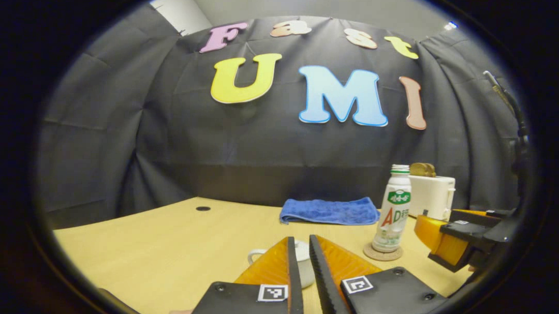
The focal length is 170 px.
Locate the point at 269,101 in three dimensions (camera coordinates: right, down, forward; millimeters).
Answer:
(-45, -281, 693)

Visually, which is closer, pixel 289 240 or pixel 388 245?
pixel 289 240

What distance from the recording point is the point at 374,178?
1.984ft

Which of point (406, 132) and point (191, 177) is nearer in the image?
point (406, 132)

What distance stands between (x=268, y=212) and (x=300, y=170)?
0.760 feet

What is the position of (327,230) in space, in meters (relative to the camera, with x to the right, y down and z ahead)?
(0.142, 0.242, 0.424)

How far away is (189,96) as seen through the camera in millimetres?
735

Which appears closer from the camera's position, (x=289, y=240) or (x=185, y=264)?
(x=289, y=240)

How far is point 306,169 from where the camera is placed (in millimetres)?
661

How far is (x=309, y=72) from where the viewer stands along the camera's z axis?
0.664 metres

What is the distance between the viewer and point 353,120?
610 millimetres

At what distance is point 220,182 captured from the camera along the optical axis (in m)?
0.728

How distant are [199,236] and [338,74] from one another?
34.14 inches

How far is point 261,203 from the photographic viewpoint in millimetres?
718

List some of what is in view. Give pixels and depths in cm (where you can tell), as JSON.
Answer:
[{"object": "bottle", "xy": [395, 210], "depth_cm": 24.0}, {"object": "teapot", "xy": [305, 267]}]

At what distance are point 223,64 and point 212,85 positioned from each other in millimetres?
172

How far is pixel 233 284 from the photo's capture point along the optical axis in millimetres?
56

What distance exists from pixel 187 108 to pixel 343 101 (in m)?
0.744
